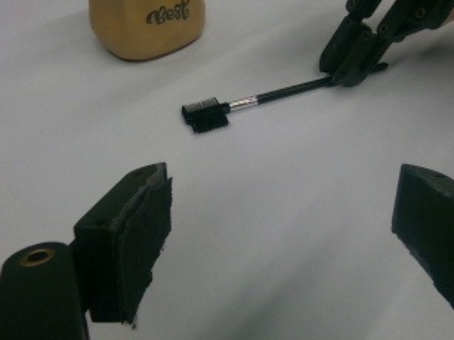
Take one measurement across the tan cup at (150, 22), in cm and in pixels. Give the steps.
Physical size ≈ 8.0 cm
Opposite edges: (90, 22), (203, 22)
Size in the image = 203 - 90 = 113 px
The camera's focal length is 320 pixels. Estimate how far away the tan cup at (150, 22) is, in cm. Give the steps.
Distance = focal length * physical size / size in the image = 320 * 8.0 / 113 = 22.7 cm
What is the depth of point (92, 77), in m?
0.228
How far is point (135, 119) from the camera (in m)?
0.207
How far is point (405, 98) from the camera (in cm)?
23.6
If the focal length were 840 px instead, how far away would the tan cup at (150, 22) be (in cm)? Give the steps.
Distance = focal length * physical size / size in the image = 840 * 8.0 / 113 = 59.5 cm
